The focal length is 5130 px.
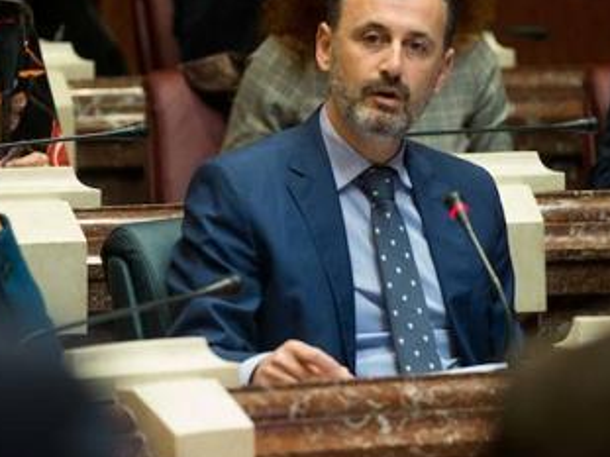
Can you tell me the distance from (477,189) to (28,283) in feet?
5.77

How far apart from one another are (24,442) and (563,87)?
8.19 meters

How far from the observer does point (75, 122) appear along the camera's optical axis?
30.8ft

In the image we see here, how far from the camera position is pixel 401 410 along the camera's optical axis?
507 centimetres

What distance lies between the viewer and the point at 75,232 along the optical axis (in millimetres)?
6133

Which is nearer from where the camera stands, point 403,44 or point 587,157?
point 403,44

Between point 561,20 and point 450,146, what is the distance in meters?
5.85

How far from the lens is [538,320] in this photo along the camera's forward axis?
725 cm

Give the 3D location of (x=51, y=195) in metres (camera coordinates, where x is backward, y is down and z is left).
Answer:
(-6.60, -0.04, 0.33)

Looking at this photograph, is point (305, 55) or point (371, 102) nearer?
point (371, 102)

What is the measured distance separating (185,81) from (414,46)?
1745 millimetres

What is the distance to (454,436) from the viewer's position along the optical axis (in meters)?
4.98

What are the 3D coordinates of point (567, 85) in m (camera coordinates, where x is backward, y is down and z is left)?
(-10.58, -0.30, -0.54)

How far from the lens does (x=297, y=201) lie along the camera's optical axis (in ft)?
22.2

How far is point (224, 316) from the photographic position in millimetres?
6485

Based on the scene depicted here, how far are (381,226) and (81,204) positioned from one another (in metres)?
0.47

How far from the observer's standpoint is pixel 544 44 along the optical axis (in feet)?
48.2

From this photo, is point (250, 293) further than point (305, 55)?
No

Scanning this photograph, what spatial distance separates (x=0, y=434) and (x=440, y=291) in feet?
14.5

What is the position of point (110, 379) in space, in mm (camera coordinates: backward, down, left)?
(-4915, 145, 186)

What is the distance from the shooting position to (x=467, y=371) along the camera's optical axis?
17.8 ft
